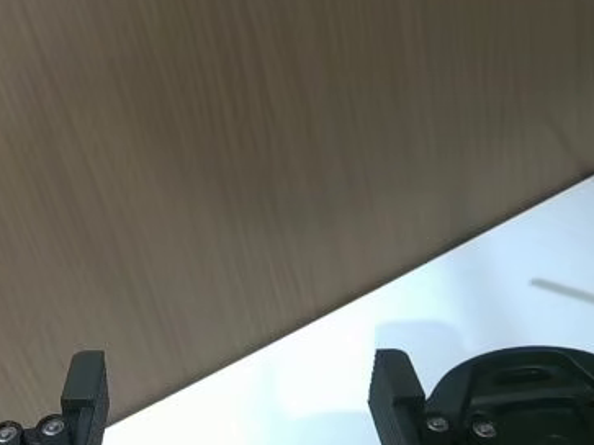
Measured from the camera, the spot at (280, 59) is 0.40m away.
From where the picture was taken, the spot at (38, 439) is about 0.15m away.
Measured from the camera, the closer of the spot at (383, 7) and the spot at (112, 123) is the spot at (112, 123).
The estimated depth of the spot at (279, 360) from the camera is 0.43m.
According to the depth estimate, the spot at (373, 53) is 0.43m from the camera.
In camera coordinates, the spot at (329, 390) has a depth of 0.40m.
